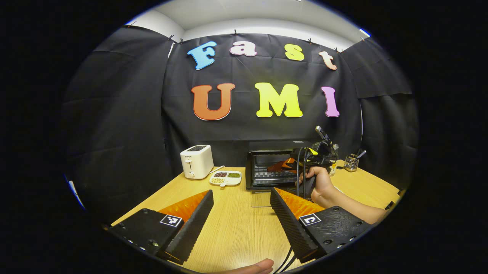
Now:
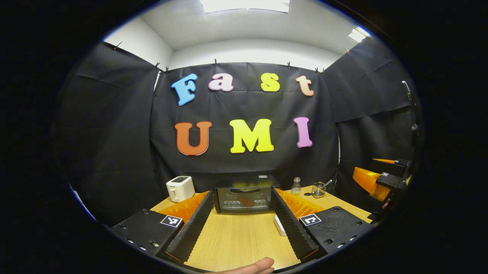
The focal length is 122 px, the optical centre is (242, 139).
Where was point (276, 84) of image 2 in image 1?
[300, 55]
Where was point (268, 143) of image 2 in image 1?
[296, 109]
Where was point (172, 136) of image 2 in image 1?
[188, 100]
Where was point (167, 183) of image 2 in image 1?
[182, 153]
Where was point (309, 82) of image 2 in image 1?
[331, 58]
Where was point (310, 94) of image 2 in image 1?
[333, 68]
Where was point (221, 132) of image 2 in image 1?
[245, 94]
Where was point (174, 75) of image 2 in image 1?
[189, 44]
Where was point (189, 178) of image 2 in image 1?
[208, 147]
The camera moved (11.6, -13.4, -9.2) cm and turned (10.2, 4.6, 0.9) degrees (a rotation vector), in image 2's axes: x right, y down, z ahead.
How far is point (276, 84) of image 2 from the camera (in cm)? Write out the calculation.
Same point in image 1: (300, 55)
Lens distortion: too large to triangulate
Depth ≈ 97.9 cm
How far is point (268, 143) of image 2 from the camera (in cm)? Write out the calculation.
Same point in image 1: (296, 109)
Lens distortion: too large to triangulate
Depth ≈ 93.2 cm
